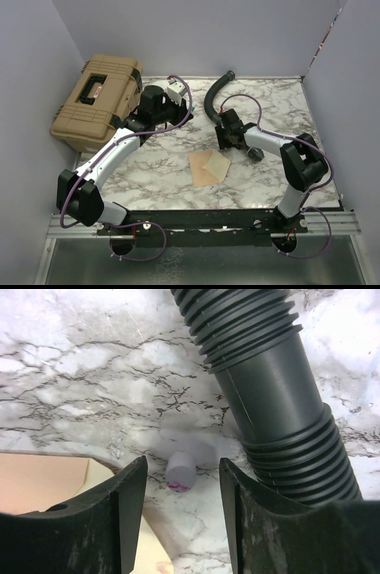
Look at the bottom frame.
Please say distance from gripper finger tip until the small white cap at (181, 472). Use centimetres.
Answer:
0.7
